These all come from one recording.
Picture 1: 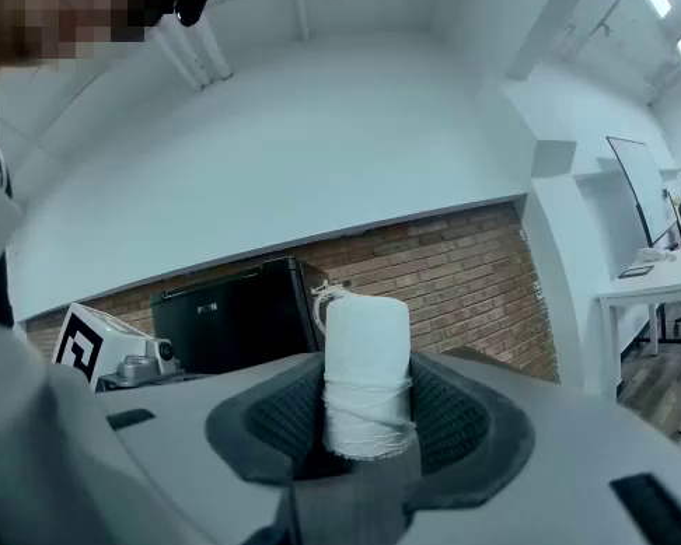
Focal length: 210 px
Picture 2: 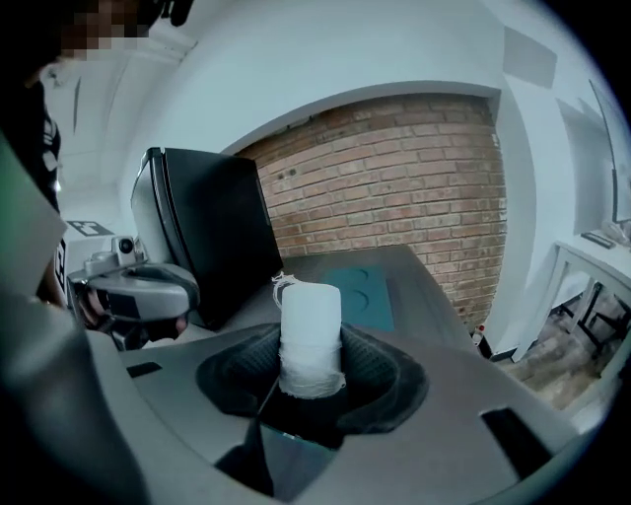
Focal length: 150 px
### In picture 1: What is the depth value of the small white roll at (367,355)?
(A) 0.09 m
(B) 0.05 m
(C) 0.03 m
(A) 0.09 m

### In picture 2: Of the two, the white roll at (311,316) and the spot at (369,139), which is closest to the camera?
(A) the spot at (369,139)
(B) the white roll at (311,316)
(B) the white roll at (311,316)

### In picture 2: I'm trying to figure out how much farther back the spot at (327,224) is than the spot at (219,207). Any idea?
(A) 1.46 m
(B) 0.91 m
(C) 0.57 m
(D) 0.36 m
(D) 0.36 m

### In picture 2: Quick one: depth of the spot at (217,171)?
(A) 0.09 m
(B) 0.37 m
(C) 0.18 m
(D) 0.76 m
(B) 0.37 m

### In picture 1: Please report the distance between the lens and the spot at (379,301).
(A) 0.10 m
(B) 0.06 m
(A) 0.10 m

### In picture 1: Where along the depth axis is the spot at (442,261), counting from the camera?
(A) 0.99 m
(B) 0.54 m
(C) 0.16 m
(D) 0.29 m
(A) 0.99 m

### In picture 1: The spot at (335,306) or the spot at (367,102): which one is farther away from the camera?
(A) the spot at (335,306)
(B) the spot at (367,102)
(B) the spot at (367,102)

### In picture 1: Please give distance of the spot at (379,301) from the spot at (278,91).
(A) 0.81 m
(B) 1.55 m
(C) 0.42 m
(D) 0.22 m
(B) 1.55 m

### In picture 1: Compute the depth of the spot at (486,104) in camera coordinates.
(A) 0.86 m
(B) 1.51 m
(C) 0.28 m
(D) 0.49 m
(A) 0.86 m

